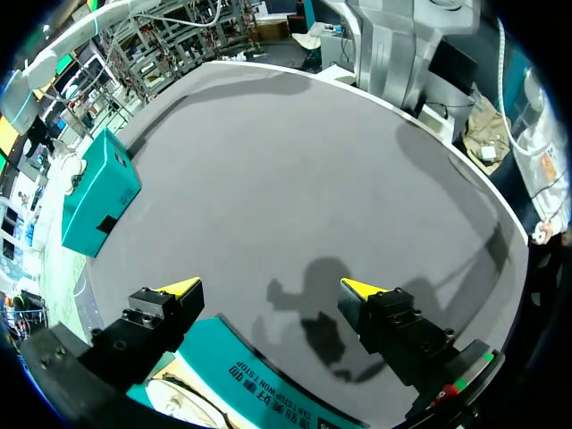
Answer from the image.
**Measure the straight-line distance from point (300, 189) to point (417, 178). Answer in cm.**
Roughly 24.7 cm.

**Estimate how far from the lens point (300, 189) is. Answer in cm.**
Roughly 33.7 cm.

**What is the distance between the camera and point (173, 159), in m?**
Roughly 0.435 m.

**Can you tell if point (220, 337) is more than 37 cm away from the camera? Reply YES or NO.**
NO.

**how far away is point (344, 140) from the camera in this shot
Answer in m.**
Roughly 0.366 m.

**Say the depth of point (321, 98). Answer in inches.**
Roughly 17.2 in.

